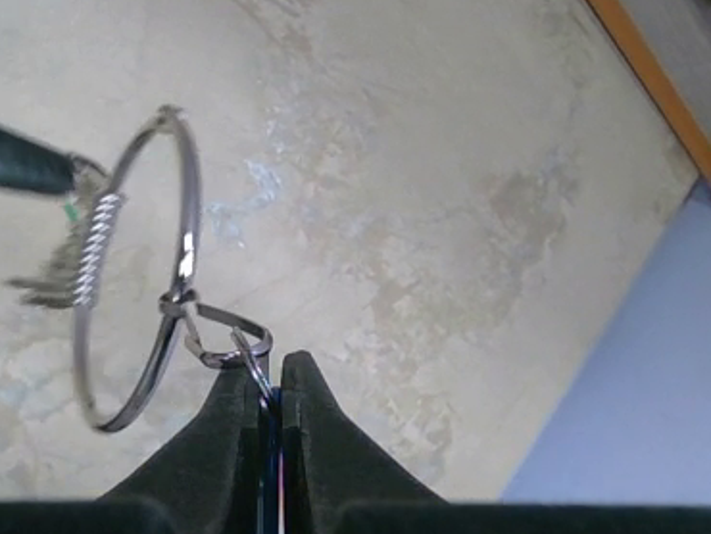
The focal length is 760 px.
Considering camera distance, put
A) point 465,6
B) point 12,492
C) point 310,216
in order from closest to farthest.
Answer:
point 12,492, point 310,216, point 465,6

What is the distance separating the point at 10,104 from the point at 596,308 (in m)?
0.505

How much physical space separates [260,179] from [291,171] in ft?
0.074

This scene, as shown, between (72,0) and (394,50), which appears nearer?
(72,0)

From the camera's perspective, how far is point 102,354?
1.476ft

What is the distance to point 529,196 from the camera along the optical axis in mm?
614

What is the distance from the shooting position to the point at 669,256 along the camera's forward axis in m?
0.739

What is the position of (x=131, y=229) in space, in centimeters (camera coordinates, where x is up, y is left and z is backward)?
(2.3, 13.5, -44.7)

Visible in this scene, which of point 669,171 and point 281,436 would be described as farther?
point 669,171

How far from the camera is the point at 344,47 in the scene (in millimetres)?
502

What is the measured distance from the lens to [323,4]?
19.22 inches

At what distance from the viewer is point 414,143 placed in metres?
0.545

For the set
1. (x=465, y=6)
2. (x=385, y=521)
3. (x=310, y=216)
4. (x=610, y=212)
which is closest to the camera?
(x=385, y=521)

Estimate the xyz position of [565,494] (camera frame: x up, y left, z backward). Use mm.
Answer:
(-201, -184, -682)

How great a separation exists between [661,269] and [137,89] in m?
0.524

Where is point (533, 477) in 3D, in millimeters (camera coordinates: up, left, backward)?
(-194, -162, -709)

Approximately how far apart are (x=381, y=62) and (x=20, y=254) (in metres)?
0.267

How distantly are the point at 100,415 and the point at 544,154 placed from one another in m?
0.390

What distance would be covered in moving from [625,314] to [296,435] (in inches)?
26.75

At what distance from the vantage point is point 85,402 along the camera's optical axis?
0.441 metres

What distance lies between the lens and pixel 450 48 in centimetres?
54.8

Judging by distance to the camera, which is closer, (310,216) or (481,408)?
(310,216)

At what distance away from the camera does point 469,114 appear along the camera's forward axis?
22.34 inches
